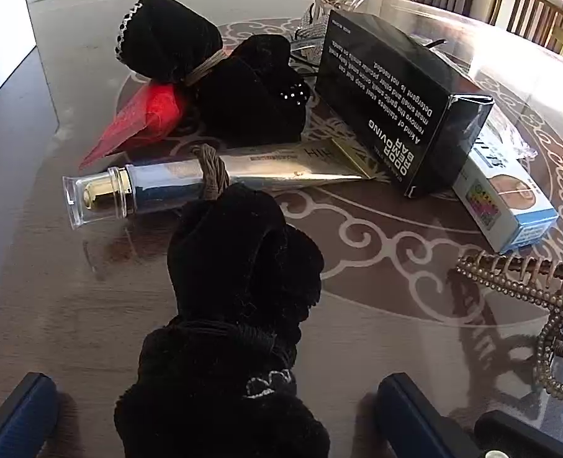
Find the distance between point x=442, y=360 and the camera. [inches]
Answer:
4.8 in.
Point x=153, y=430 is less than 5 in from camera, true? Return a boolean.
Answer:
True
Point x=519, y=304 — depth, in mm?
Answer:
143 mm.
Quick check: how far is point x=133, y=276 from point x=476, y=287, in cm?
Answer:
13.7 cm.
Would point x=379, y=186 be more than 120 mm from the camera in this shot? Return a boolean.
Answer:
True
